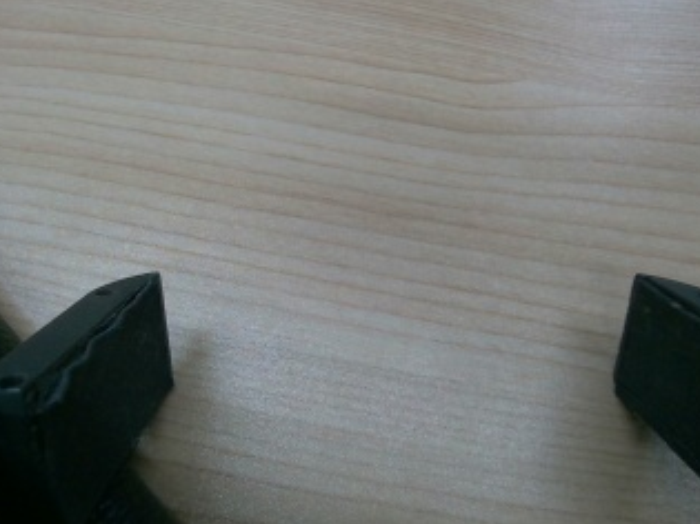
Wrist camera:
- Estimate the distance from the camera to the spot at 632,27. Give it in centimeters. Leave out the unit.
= 14.3
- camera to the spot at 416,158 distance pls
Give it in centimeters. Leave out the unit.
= 12.1
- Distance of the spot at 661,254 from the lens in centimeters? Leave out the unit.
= 10.8
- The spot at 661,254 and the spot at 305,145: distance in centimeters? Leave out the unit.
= 8.7
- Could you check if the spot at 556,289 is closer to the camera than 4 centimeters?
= no
